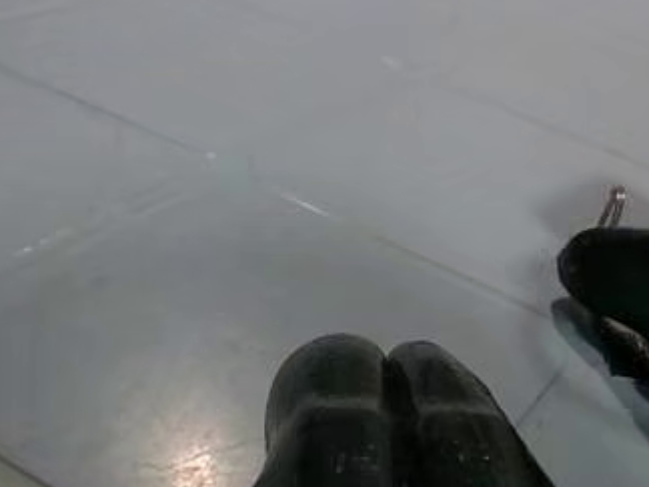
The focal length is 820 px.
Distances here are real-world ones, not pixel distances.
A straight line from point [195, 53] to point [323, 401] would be 23 cm long.
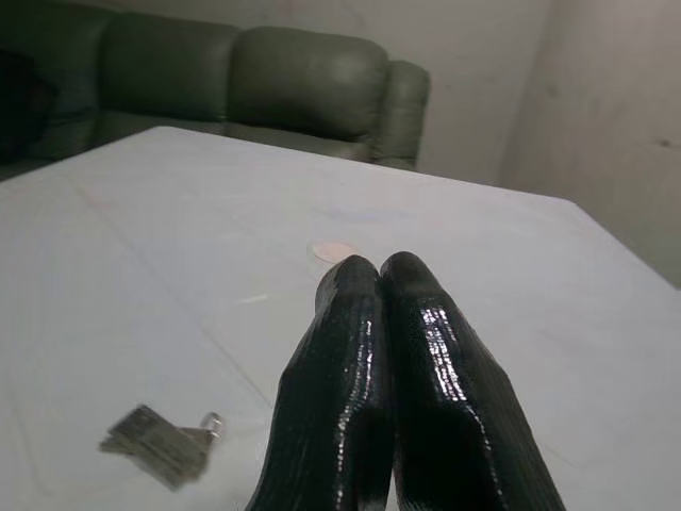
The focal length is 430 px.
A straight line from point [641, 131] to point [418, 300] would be 97 cm long.
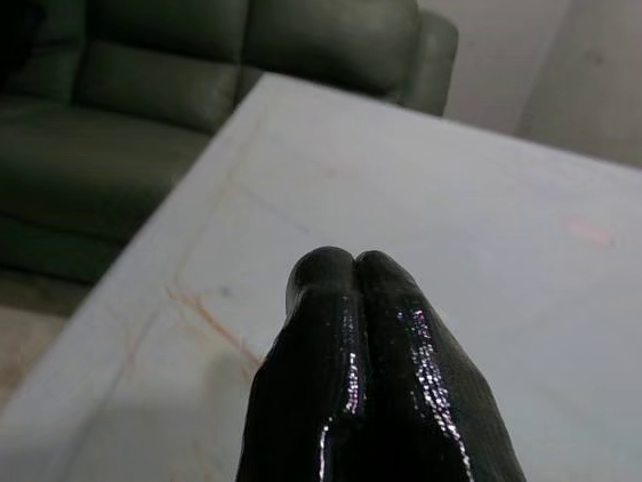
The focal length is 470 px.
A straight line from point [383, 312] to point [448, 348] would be 1 cm long.
